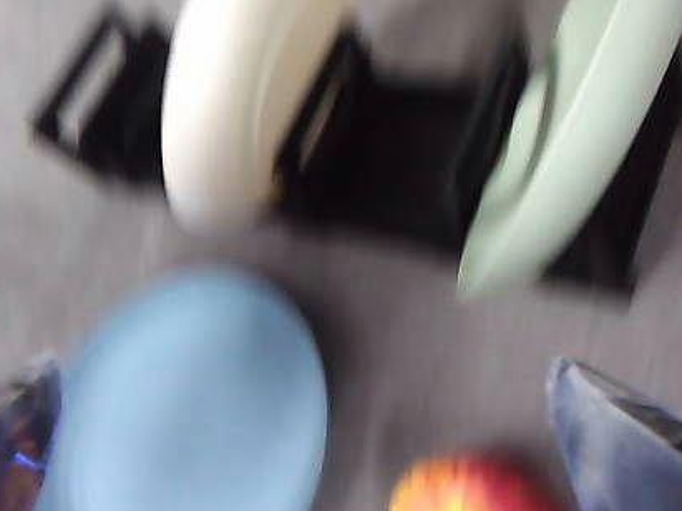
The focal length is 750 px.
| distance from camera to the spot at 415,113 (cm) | 46.2 |
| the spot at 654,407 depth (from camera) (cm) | 11.7 |
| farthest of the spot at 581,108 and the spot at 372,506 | spot at 372,506 |
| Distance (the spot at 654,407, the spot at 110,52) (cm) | 60.9 |
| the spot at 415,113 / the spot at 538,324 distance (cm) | 15.7 |
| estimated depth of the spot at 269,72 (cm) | 34.0 |
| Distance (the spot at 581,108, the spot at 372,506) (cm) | 23.1 |
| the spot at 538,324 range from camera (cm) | 37.8 |
